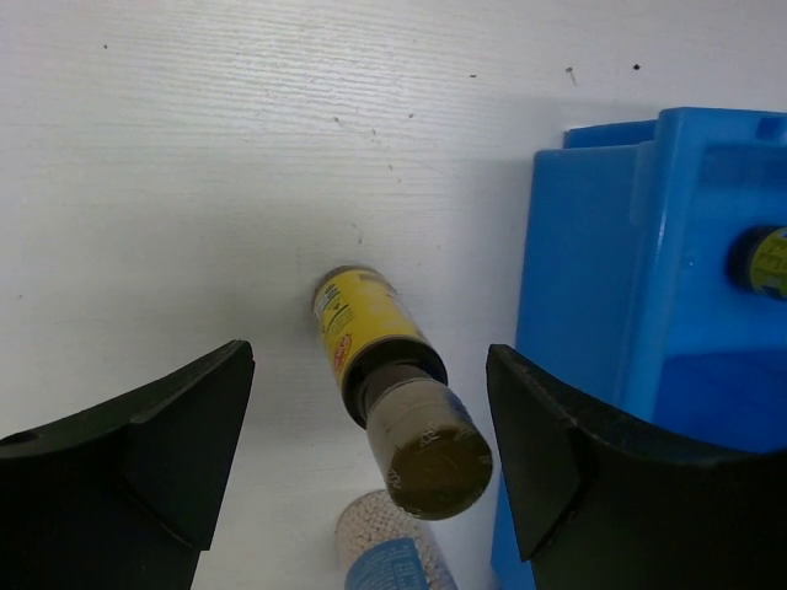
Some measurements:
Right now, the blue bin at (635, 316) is 10.0 centimeters from the gripper tips.
